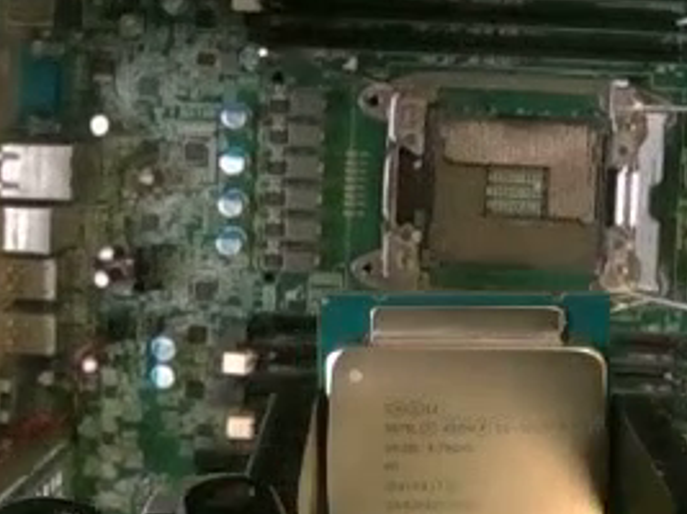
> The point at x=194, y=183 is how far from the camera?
It's 34.2 cm away.
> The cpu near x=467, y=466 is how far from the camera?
It's 14.1 cm away.
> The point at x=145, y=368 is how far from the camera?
It's 35.1 cm away.
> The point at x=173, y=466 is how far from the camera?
It's 35.5 cm away.
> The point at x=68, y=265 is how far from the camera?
It's 34.1 cm away.
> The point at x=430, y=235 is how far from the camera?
It's 33.5 cm away.
